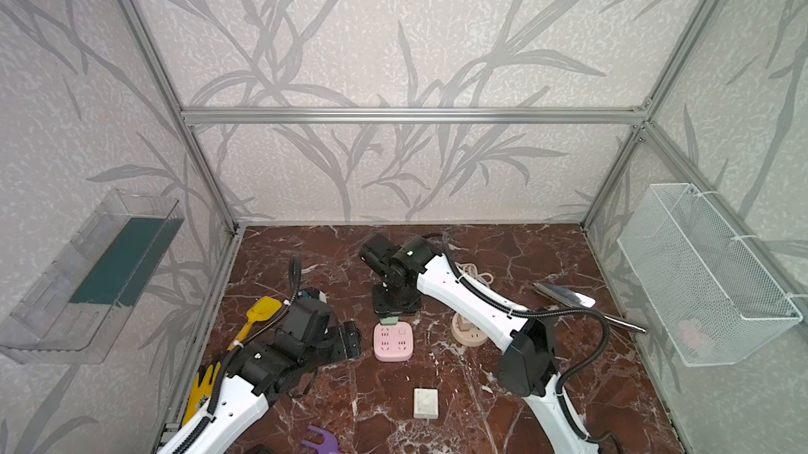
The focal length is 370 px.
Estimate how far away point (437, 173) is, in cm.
114.0
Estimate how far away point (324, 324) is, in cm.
59.9
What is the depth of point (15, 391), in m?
0.570
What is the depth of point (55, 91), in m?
0.632
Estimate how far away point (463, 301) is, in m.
0.589
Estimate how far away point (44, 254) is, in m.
0.614
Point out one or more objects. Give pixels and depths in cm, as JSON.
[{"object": "white USB charger plug", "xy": [425, 402], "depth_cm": 84.4}]
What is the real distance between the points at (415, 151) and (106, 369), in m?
0.894
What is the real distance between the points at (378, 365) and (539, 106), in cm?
78.6
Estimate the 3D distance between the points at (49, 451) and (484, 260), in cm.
104.7
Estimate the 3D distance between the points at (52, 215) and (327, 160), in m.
0.641
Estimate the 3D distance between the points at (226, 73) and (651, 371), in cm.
130.0
